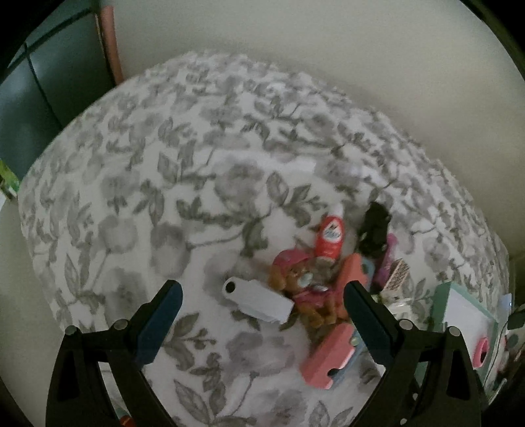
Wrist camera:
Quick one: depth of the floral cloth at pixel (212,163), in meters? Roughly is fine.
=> 0.24 meters
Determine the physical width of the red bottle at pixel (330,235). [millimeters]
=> 27 millimeters
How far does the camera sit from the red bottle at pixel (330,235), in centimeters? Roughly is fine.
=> 20 centimeters
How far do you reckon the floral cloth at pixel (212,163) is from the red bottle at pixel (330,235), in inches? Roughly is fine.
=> 6 inches
